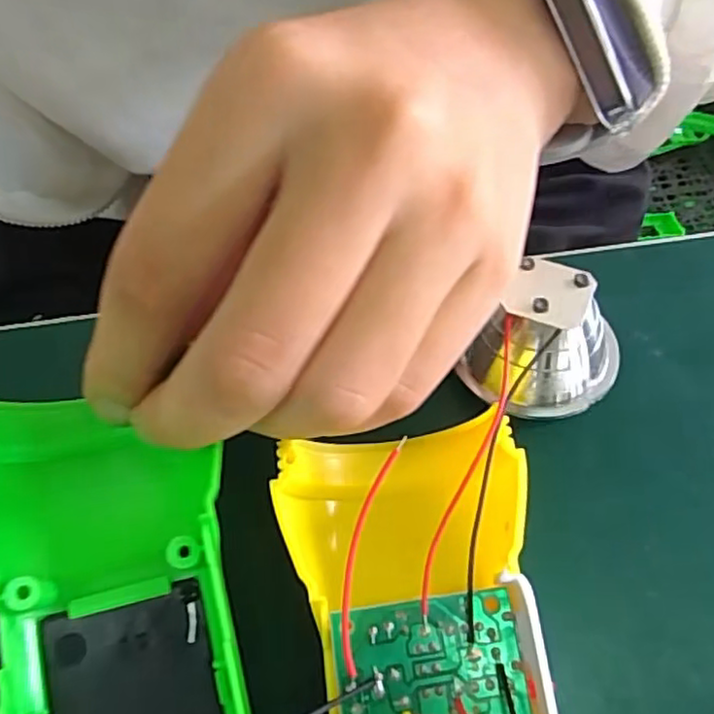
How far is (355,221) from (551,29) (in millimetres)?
91

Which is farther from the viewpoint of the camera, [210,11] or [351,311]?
[210,11]

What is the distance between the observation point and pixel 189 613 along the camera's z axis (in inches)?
5.16

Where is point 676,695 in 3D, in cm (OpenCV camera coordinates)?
(7.1, 7.5, 13.8)

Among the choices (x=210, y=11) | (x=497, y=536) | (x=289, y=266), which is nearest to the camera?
(x=289, y=266)

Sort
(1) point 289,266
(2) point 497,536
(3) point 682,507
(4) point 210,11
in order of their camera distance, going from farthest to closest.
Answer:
(4) point 210,11, (3) point 682,507, (2) point 497,536, (1) point 289,266

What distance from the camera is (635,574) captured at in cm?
15.0

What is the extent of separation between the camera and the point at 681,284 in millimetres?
184

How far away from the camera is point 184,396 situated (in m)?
0.114

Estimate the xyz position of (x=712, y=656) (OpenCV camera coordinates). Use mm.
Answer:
(81, 68, 141)

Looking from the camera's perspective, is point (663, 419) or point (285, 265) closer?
point (285, 265)

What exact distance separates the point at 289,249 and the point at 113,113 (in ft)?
0.493

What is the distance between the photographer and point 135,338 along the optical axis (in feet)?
0.400

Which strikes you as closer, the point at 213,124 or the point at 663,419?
the point at 213,124

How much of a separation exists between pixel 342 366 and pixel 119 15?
0.160 meters

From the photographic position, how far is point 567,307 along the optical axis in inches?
5.95

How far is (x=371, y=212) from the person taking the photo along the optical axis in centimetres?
10.7

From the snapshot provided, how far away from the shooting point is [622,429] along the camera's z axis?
0.166 m

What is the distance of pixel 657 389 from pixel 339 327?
105 millimetres

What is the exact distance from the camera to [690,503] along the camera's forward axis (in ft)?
0.521

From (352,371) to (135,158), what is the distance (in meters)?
0.164

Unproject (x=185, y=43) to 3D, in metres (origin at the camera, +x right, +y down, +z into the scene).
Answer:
(-0.055, -0.101, 0.219)

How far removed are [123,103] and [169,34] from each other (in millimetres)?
27
